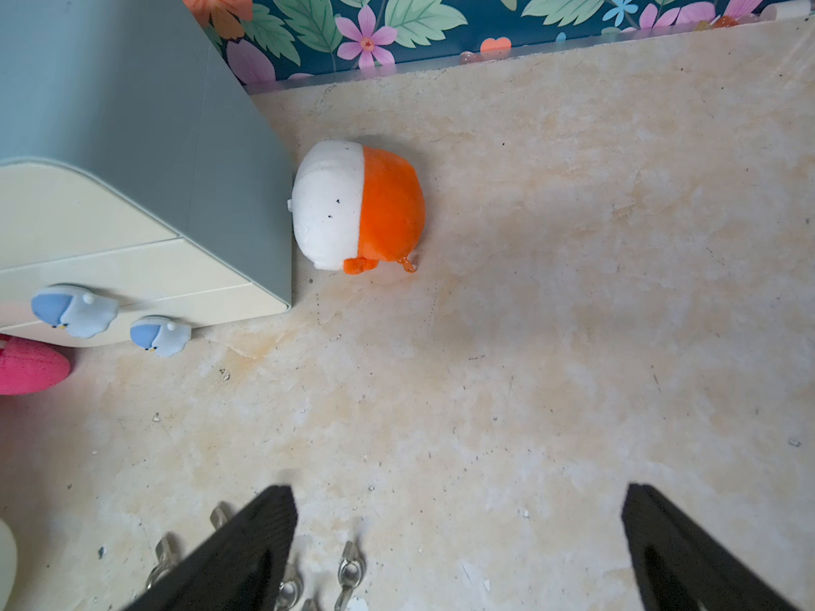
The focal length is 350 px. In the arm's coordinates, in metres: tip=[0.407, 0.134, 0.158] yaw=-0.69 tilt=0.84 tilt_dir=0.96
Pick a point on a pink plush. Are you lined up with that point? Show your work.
Pink plush: at (27, 363)
Going straight down, the gripper lands at: (465, 475)
Error right in the picture ≈ -0.303 m
Error up in the picture ≈ 0.066 m
Picture right, in the arm's axes = (cos(yaw), sin(yaw)) = (cos(-0.69), sin(-0.69)) = (0.771, -0.637)
Picture up, in the arm's axes = (-sin(yaw), cos(yaw)) = (0.637, 0.771)
Move = error right × picture right + error up × picture up = -0.303 × (0.771, -0.637) + 0.066 × (0.637, 0.771) = (-0.192, 0.244) m
New position = tip + move = (0.407, 0.134) + (-0.192, 0.244) = (0.215, 0.378) m
Distance to move = √((-0.192)² + 0.244²) = 0.310 m
Lined up (within 0.02 m)? 0.310 ≥ 0.02, so no
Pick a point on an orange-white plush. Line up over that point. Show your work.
Orange-white plush: at (358, 207)
Going straight down, the gripper lands at: (465, 475)
Error right in the picture ≈ -0.066 m
Error up in the picture ≈ 0.155 m
Picture right, in the arm's axes = (cos(yaw), sin(yaw)) = (cos(-0.69), sin(-0.69)) = (0.771, -0.637)
Picture up, in the arm's axes = (-sin(yaw), cos(yaw)) = (0.637, 0.771)
Move = error right × picture right + error up × picture up = -0.066 × (0.771, -0.637) + 0.155 × (0.637, 0.771) = (0.048, 0.162) m
New position = tip + move = (0.407, 0.134) + (0.048, 0.162) = (0.455, 0.296) m
Distance to move = √(0.048² + 0.162²) = 0.169 m
Lined up before moving (within 0.02 m)? 0.169 ≥ 0.02, so no
